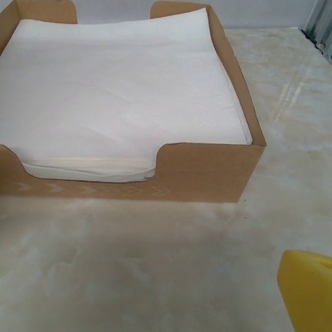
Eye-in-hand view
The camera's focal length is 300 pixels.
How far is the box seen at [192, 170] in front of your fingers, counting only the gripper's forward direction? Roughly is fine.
around 9 cm
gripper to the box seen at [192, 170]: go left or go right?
right
